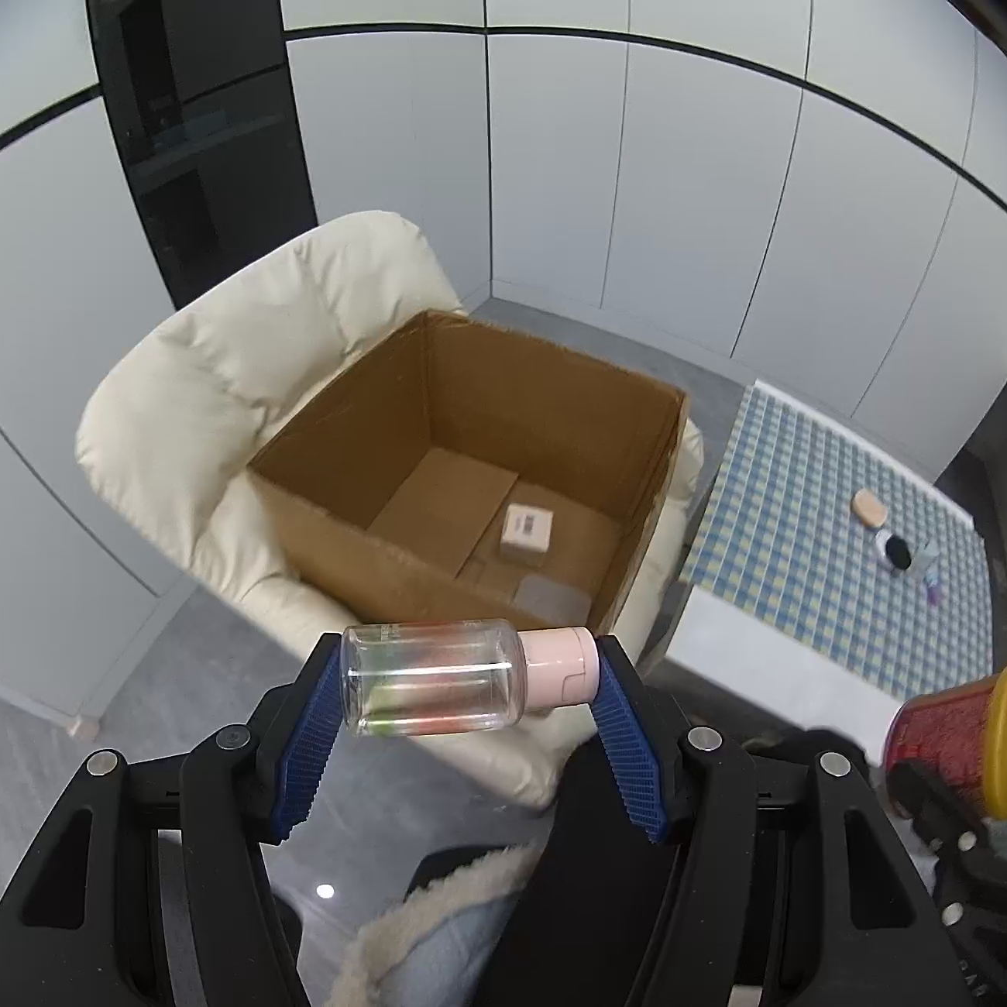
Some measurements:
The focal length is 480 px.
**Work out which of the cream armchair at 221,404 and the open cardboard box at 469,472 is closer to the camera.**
the cream armchair

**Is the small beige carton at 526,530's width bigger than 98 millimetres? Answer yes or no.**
no

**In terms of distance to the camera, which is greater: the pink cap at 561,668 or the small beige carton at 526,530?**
the small beige carton

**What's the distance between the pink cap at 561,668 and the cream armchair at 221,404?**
about 45.1 centimetres

